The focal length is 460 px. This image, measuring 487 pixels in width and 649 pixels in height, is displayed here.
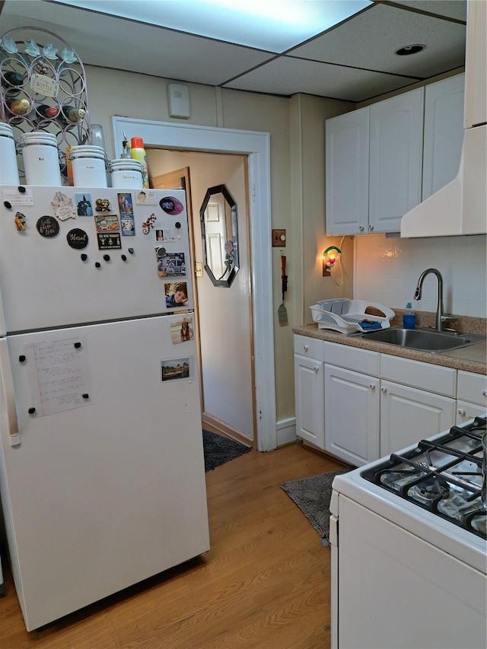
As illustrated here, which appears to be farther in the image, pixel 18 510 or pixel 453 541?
pixel 18 510

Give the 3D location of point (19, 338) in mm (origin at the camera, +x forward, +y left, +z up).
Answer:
(1674, 810, -52)

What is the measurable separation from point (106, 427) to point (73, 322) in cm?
46

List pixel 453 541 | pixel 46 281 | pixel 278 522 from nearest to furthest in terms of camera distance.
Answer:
pixel 453 541 < pixel 46 281 < pixel 278 522

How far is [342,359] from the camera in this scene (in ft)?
9.37

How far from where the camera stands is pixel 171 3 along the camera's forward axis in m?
1.78

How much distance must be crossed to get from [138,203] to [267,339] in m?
1.58

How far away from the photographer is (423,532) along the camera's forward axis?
96cm

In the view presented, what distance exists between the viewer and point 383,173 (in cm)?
281

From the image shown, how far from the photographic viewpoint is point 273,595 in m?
2.04

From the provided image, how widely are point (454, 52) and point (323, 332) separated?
1674 millimetres

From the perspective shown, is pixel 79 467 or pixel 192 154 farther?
pixel 192 154

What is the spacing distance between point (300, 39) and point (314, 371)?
6.24ft

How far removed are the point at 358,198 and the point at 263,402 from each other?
1.52m

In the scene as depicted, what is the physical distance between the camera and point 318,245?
10.8 ft

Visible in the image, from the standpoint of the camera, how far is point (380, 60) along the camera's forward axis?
2.44 m

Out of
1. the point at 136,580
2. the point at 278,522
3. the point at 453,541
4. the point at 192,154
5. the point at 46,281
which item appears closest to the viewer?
the point at 453,541

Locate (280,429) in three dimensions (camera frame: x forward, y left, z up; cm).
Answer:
(339, -27, -77)

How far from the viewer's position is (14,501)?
1.73 metres

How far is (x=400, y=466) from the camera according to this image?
123cm

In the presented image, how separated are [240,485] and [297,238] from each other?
1.69 m

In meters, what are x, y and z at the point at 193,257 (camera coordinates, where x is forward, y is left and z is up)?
(3.99, 0.43, 0.58)

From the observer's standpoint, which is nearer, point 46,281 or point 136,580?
point 46,281
